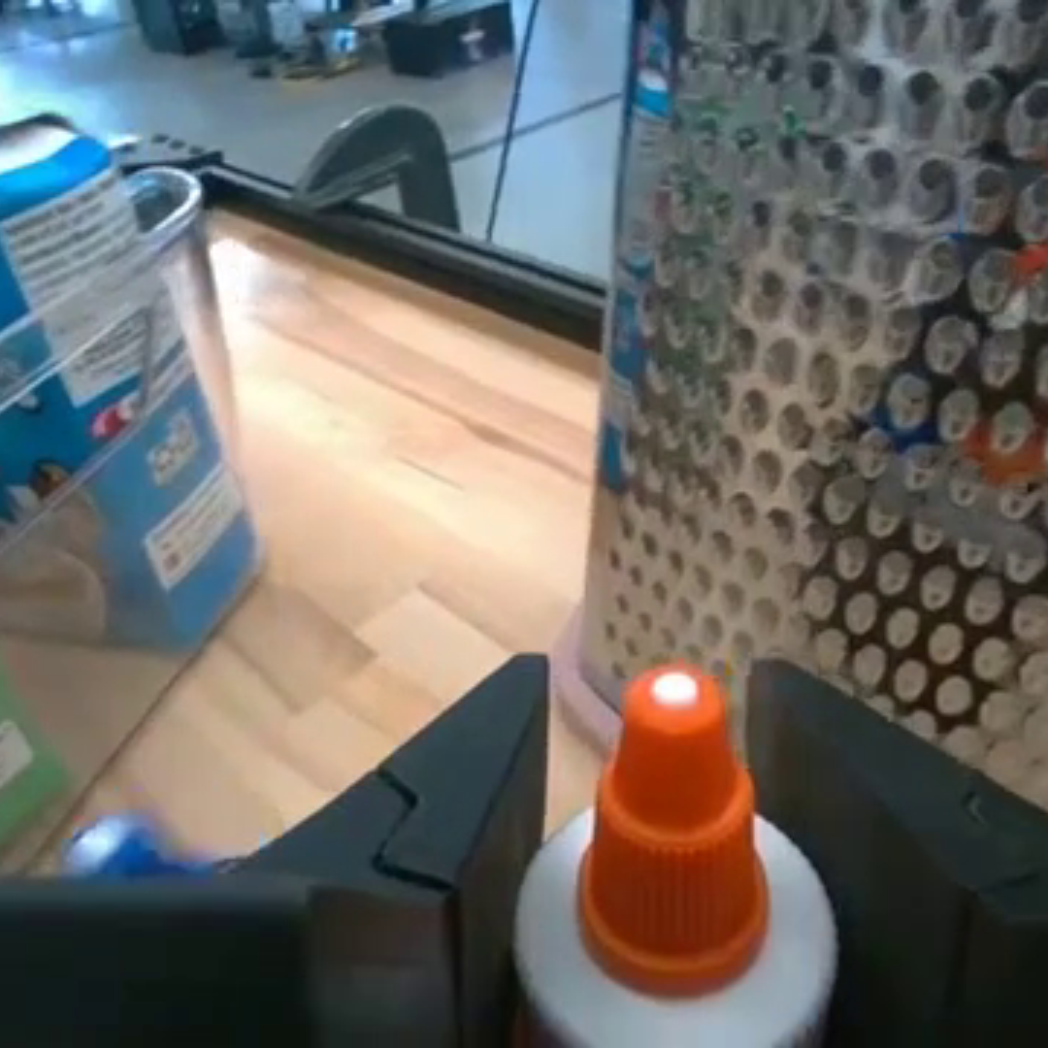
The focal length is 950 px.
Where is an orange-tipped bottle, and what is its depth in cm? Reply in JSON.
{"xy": [673, 918], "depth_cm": 6.9}
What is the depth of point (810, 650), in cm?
16.6
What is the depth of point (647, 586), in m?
0.191
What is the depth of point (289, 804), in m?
0.215
